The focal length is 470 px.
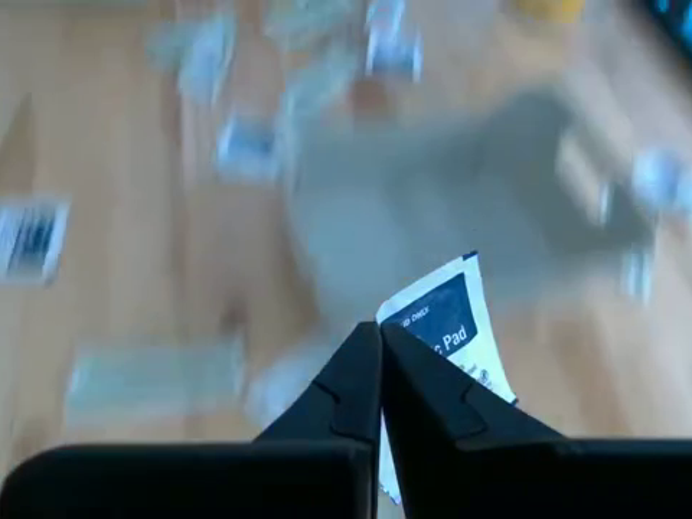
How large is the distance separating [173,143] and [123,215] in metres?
0.066

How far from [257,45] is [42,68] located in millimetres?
163

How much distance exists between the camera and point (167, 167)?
0.317 metres

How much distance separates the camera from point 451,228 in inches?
13.04

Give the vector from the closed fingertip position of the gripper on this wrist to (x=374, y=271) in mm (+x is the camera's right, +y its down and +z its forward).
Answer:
(9, -11, 195)

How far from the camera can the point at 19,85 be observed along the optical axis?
0.327m

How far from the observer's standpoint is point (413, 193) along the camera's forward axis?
341 millimetres

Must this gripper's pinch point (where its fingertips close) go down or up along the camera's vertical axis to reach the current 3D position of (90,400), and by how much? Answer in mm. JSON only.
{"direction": "down", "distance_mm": 55}

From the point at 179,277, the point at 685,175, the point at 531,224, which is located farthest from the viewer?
the point at 685,175

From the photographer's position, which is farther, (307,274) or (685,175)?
(685,175)

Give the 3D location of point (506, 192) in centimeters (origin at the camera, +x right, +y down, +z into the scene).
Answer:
(12.2, -5.1, 35.7)

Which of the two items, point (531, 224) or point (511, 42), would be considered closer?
point (531, 224)

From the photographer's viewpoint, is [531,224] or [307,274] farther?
[531,224]

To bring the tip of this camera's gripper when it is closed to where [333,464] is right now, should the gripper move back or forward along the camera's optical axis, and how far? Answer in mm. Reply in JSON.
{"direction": "back", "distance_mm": 74}

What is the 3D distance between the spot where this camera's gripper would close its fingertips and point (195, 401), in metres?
0.177

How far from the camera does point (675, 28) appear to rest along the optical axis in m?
0.515

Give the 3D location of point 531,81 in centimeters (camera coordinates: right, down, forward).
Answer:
(17.1, -16.4, 43.3)

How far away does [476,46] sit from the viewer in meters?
0.443

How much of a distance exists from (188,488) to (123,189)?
1.001ft

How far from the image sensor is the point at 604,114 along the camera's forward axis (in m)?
0.429

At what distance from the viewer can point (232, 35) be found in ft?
1.282

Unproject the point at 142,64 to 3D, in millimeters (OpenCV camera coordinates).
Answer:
(-158, -151, 358)

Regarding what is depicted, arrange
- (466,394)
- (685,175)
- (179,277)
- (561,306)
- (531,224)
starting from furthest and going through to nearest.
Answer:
1. (685,175)
2. (531,224)
3. (561,306)
4. (179,277)
5. (466,394)

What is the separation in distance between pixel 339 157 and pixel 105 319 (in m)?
0.190

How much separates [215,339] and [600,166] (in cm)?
33.7

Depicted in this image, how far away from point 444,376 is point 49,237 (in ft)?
0.927

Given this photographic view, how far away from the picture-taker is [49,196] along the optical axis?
0.291 m
